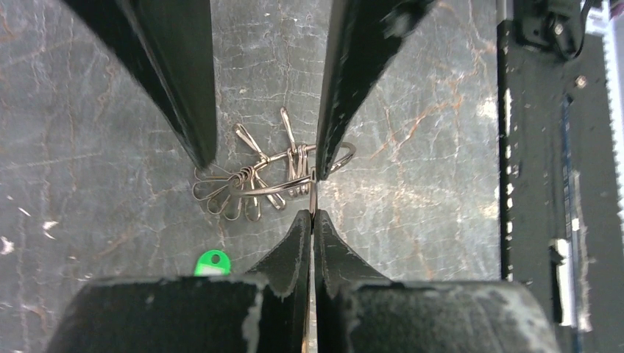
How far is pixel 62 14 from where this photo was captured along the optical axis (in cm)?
23.4

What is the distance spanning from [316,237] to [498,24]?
0.317 meters

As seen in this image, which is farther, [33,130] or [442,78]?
[442,78]

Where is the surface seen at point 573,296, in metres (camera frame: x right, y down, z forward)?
(0.213, 0.099, 0.261)

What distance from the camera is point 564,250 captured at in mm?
269

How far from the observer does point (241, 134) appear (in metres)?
0.240

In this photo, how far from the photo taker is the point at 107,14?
72 millimetres

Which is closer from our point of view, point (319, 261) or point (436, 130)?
point (319, 261)

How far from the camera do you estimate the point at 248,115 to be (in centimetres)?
24.4

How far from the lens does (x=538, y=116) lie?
0.293 m

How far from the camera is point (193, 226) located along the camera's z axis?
0.221m

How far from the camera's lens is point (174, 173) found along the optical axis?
22.6cm

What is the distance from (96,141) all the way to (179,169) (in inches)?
2.33

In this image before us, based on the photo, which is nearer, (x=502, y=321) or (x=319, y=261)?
(x=502, y=321)

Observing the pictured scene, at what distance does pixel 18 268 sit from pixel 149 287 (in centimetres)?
23.9

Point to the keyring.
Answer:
(351,156)

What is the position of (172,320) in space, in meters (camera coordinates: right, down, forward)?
(-0.014, 0.014, 0.031)

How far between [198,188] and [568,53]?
0.363m
